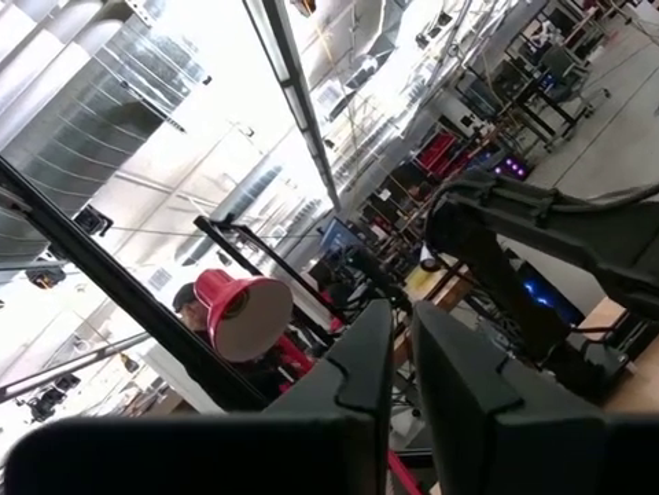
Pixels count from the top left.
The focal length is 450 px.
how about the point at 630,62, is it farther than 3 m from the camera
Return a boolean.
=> true
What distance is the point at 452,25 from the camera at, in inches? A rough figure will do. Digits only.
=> 193
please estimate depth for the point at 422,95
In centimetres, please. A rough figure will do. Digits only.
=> 501
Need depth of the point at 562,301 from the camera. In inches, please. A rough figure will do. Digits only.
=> 90
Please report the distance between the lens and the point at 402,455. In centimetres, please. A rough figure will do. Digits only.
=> 65
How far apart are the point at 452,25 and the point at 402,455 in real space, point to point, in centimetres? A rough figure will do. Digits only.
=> 525
